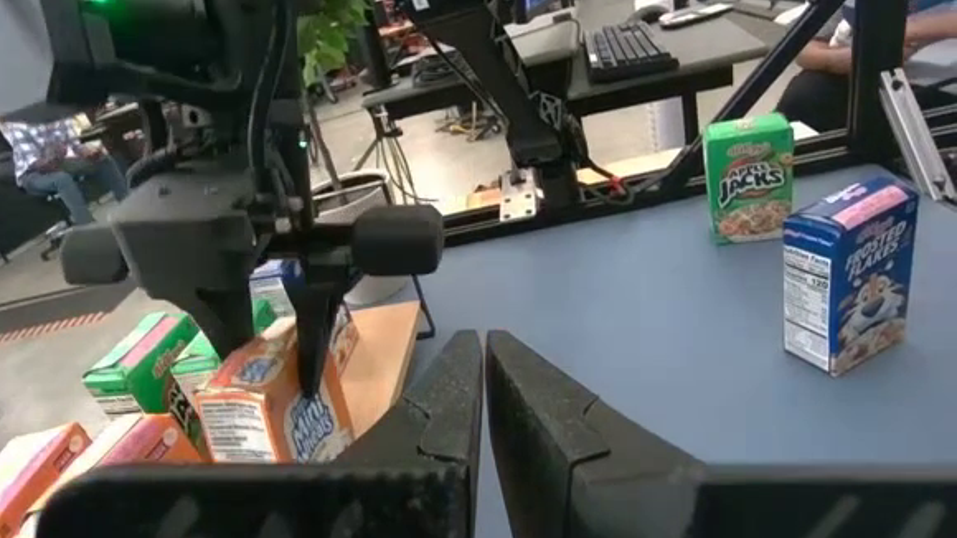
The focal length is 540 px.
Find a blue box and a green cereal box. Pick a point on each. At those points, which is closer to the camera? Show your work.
Blue box: pixel (848, 235), depth ≈ 33.7 cm
Green cereal box: pixel (746, 144), depth ≈ 50.7 cm
Compare the depths: 33.7 < 50.7
Answer: blue box
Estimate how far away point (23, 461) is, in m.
0.294
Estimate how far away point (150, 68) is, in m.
0.200
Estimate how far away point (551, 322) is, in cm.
53.3
